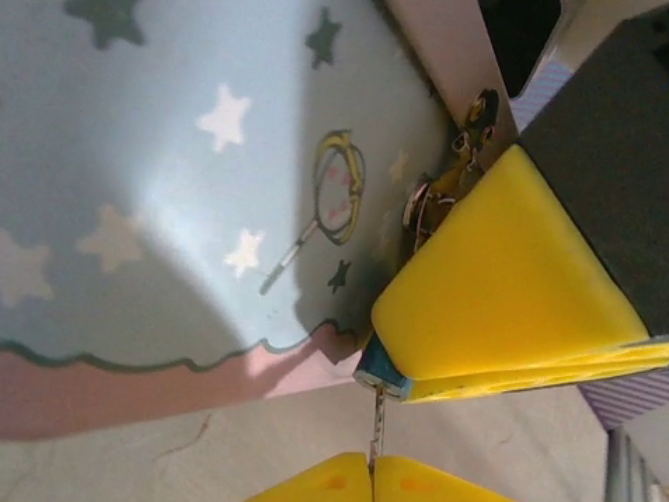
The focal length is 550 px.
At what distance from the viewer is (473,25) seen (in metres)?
0.084

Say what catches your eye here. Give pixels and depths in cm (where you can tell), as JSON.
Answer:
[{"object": "thin silvery key", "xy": [376, 432]}, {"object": "small blue padlock", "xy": [379, 377], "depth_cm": 9.5}, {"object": "pastel star-printed tin", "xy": [142, 149]}]

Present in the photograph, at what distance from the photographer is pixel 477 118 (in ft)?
0.330

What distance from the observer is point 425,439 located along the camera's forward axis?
29.3 cm

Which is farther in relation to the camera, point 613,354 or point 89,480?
point 89,480

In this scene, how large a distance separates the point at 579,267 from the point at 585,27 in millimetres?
95

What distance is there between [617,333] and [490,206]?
0.084ft

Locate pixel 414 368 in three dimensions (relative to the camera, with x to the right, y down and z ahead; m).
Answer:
(0.013, 0.019, 0.089)

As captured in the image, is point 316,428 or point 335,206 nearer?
point 335,206

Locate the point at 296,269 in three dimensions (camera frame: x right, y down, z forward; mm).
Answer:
(-5, 3, 82)

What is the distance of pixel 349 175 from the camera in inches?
3.24

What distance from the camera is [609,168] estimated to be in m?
0.081

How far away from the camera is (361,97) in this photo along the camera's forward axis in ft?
0.252

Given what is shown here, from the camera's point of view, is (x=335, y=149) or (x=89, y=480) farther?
(x=89, y=480)

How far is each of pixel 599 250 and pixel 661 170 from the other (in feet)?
0.057

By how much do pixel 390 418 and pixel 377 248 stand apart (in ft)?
0.664

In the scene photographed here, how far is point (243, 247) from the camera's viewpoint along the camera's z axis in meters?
0.072

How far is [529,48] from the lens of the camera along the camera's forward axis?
14.3 centimetres
